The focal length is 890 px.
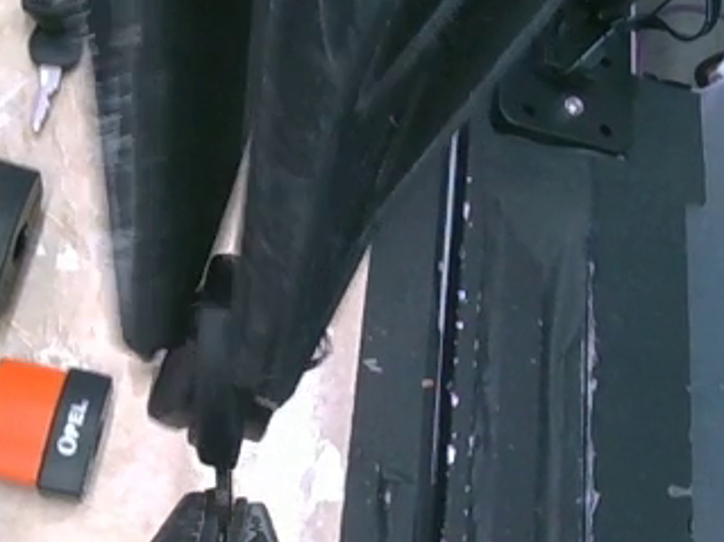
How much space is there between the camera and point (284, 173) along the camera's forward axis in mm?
93

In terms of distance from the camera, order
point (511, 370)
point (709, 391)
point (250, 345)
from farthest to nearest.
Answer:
point (709, 391)
point (511, 370)
point (250, 345)

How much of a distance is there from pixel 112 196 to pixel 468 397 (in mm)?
284

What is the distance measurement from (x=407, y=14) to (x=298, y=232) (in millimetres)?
24

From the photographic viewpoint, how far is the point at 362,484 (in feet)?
1.14

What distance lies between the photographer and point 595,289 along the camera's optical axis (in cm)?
41.1

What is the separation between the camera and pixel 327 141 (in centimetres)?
9.1

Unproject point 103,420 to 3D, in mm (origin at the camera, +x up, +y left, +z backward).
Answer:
(-53, 93, -306)

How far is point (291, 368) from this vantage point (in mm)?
107

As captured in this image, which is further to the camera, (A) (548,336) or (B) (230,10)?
(A) (548,336)

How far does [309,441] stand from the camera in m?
0.35

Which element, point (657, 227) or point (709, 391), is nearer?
point (709, 391)

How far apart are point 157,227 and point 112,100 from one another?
0.02 meters

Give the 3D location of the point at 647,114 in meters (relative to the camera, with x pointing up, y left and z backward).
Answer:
(0.076, -0.140, -0.463)

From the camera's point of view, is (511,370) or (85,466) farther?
(511,370)

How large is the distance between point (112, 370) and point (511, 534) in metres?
0.17

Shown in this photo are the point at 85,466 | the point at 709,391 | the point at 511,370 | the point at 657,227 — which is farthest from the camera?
the point at 657,227

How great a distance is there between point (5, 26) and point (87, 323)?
0.14 meters

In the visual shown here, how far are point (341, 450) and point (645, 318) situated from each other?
158mm

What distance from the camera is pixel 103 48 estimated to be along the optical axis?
97 mm

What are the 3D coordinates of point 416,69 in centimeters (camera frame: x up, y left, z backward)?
(2.3, -0.6, -10.5)

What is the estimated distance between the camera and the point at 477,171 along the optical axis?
421mm

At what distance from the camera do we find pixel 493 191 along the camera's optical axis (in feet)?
1.38
